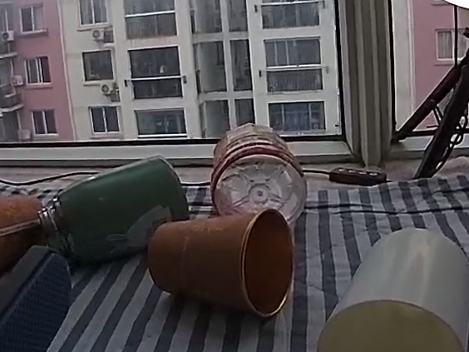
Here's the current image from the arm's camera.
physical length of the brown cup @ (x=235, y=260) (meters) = 0.100
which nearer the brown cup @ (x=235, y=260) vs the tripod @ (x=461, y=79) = brown cup
